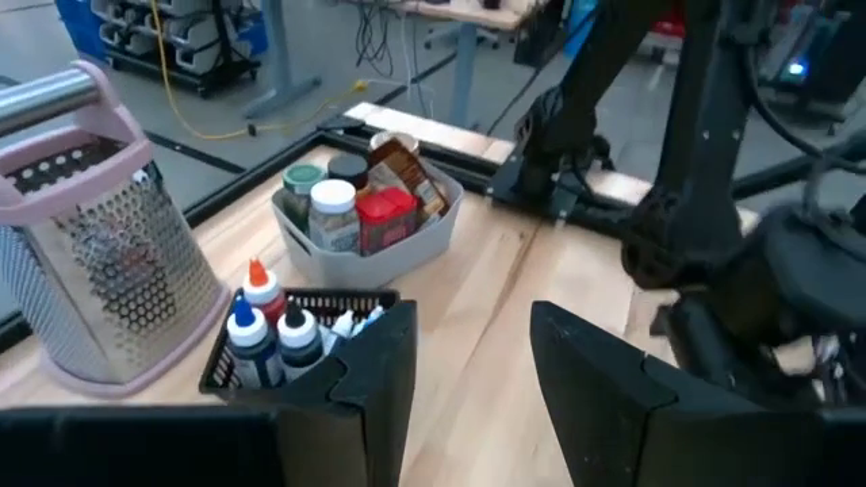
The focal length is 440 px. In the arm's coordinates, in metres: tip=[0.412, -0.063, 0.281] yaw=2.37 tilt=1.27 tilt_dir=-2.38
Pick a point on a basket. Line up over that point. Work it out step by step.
Basket: at (218, 365)
Spot straight below the gripper: below the picture
Offset right in the picture ≈ -0.163 m
Offset up in the picture ≈ 0.152 m
Picture right, in the arm's axes = (cos(yaw), sin(yaw)) = (cos(2.37), sin(2.37)) = (-0.717, 0.697)
Picture up, in the arm's axes = (-sin(yaw), cos(yaw)) = (-0.697, -0.717)
Move = offset right * picture right + offset up * picture up = -0.163 * (-0.717, 0.697) + 0.152 * (-0.697, -0.717) = (0.011, -0.223) m
Goal = tip + move = (0.412, -0.063) + (0.011, -0.223) = (0.423, -0.286) m
Distance to move = sqrt(0.011^2 + (-0.223)^2) = 0.223 m
Lined up already (within 0.02 m)? 0.223 >= 0.02, so no
